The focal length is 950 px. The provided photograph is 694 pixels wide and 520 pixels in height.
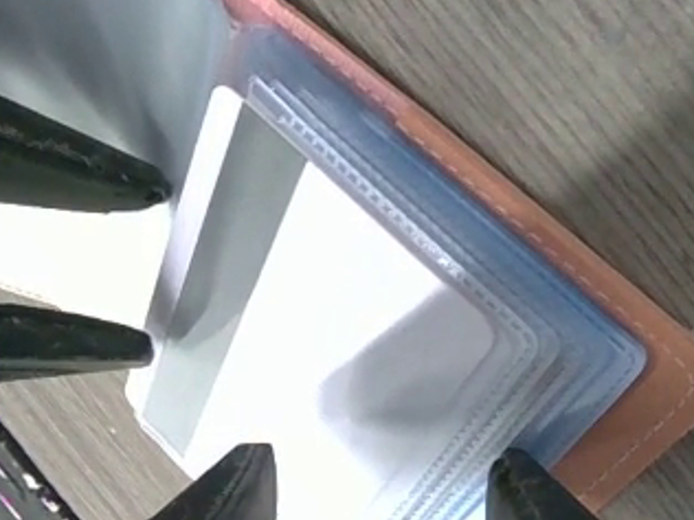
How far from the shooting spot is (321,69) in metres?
0.139

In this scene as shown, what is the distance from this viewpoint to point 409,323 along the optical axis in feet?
0.448

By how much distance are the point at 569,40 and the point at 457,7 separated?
16 millimetres

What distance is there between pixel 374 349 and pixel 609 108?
51mm

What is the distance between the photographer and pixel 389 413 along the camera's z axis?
0.148 meters

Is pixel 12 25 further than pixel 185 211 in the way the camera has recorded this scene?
Yes

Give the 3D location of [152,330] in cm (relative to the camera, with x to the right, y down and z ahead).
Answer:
(-3.6, 1.3, 18.0)

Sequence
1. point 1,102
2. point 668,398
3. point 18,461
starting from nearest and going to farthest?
point 668,398
point 1,102
point 18,461

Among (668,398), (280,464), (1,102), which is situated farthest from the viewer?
(280,464)

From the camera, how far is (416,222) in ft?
0.430

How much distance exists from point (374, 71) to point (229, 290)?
45 millimetres

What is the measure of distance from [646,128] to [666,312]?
0.081ft

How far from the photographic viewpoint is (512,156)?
12.9cm

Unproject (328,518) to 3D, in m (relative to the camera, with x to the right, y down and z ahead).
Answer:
(-0.003, 0.047, 0.169)

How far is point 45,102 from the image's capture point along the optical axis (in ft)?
0.614

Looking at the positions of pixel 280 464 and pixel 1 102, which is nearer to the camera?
pixel 1 102

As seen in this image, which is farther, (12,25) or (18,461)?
(18,461)

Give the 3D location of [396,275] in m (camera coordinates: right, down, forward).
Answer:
(0.007, 0.002, 0.134)

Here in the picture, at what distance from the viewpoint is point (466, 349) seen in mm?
132

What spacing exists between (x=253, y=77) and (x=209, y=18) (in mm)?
15

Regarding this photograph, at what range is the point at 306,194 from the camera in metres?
0.139

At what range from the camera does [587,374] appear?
0.417ft

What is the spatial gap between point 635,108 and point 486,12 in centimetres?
2.3
